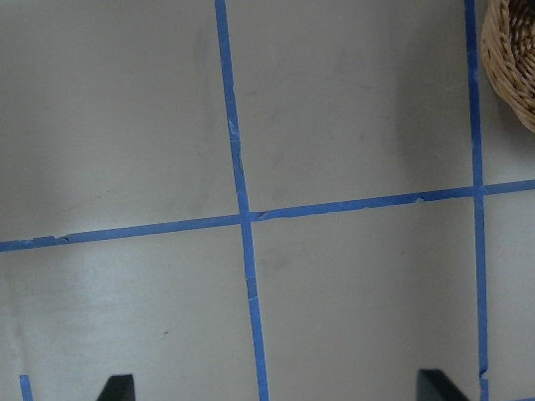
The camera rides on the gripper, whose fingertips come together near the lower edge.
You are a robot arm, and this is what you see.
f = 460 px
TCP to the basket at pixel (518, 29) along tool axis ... 0.292 m
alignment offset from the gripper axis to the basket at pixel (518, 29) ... right: 0.245 m / up: 0.204 m
